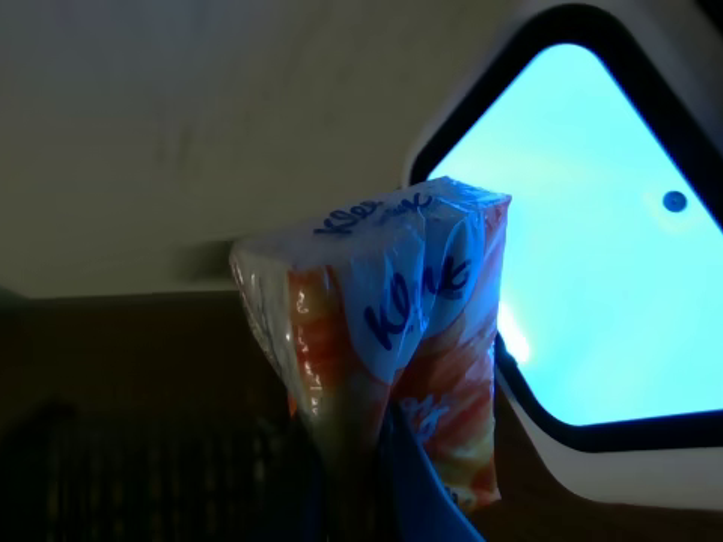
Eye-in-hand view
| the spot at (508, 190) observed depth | 0.109 m |
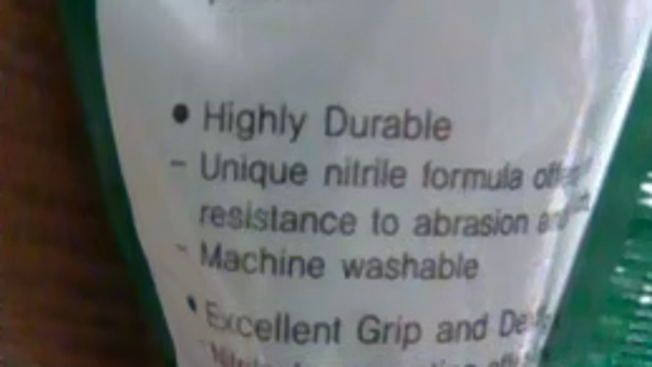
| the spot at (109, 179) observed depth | 0.075 m |
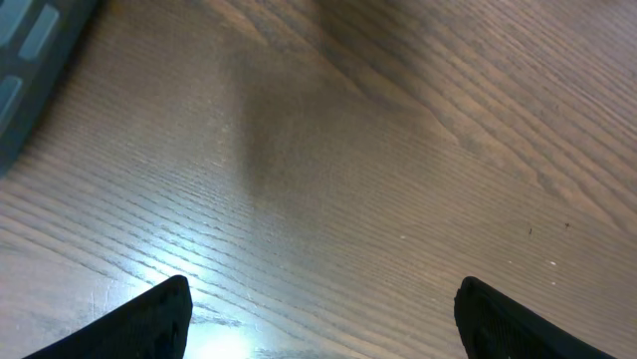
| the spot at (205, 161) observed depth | 0.218 m |
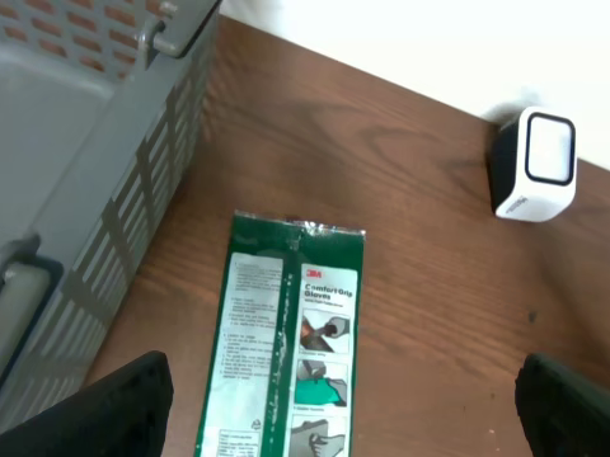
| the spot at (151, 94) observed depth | 0.247 m |
